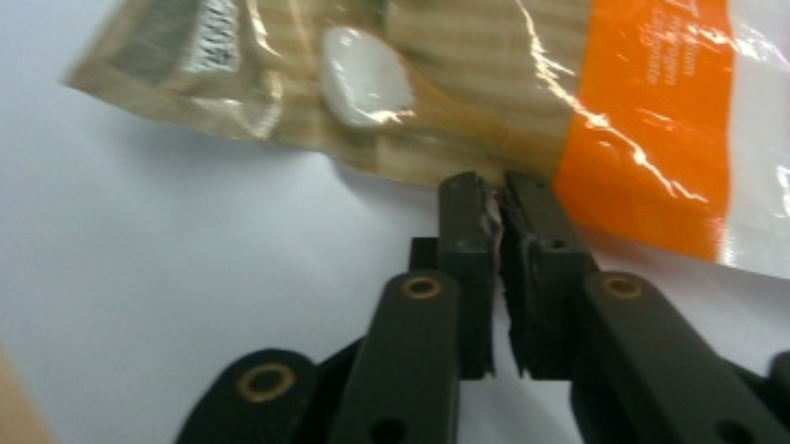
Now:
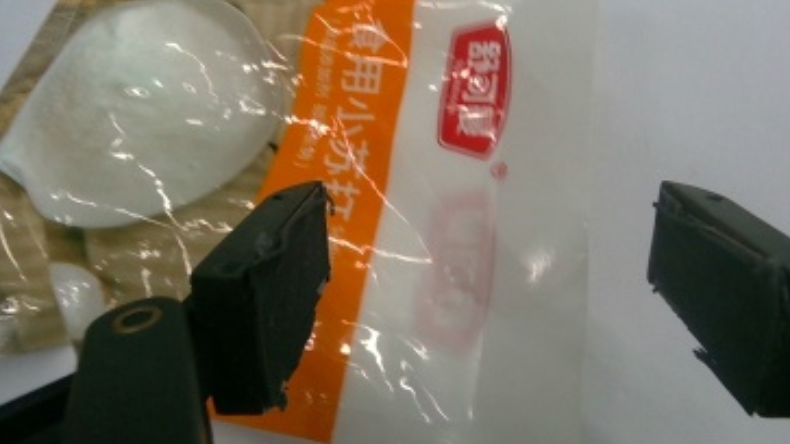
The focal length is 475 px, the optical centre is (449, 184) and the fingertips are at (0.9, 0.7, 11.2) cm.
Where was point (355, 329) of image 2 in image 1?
[727, 139]
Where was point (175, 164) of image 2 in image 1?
out of view
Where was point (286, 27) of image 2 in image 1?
out of view
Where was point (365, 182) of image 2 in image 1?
out of view
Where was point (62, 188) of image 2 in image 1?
out of view
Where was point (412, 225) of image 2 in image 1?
[769, 34]
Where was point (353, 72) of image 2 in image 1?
out of view
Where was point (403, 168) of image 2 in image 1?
out of view
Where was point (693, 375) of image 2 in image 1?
out of view
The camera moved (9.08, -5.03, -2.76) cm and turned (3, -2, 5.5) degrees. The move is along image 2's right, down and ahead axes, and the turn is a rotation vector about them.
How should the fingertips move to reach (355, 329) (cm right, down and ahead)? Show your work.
Same point in image 1: (727, 139)
Lens distortion: small
With the camera's turn undone = (727, 139) rotated by (-3, 2, -5.5) degrees = (744, 136)
Disparity in x = 744 - 355 = 389 px
Pixels from centre = 744 - 449 = 295 px
Depth = (focal length × move right - pixels from centre × move ahead) / disparity = (475 × 9.08 - 295 × (-2.76)) / 389 = (4313 - (-814.2)) / 389 = 5127.2 / 389 = 13.2 cm
Right of the camera = (x - centre x) × depth / focal length = (355 - 449) × 13.2 / 475 = -2.6 cm
Down from the camera = (y - centre y) × depth / focal length = (329 - 184) × 13.2 / 475 = 4.0 cm
From the fingertips = (right, down, depth) - fingertips = (-2.6, 4.0, 13.2) - (0.9, 0.7, 11.2) = (-3.5, 3.3, 2.0) cm
Between the fingers? no
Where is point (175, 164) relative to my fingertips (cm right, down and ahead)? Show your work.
Same point in image 1: out of view, so can't triangulate
Depth ≈ 14.1 cm
Right of the camera = (x - centre x) × depth / focal length = (175 - 449) × 14.1 / 475 = -8.1 cm
Down from the camera = (y - centre y) × depth / focal length = (164 - 184) × 14.1 / 475 = -0.6 cm
From the fingertips = (right, down, depth) - fingertips = (-8.1, -0.6, 14.1) - (0.9, 0.7, 11.2) = (-9.0, -1.3, 2.9) cm
Between the fingers? no
